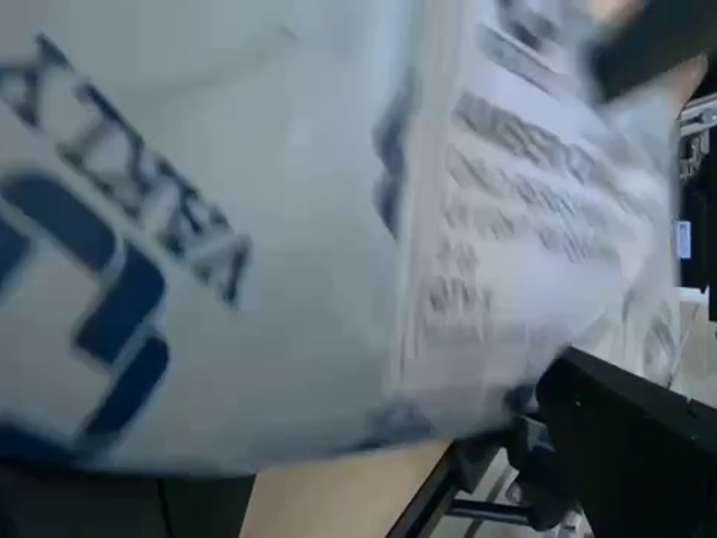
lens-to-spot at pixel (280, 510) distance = 101 millimetres
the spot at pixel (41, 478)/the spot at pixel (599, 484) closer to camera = the spot at pixel (41, 478)
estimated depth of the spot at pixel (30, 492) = 37 millimetres
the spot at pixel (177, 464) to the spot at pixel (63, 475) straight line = 20 millimetres
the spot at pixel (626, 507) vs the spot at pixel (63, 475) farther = the spot at pixel (626, 507)
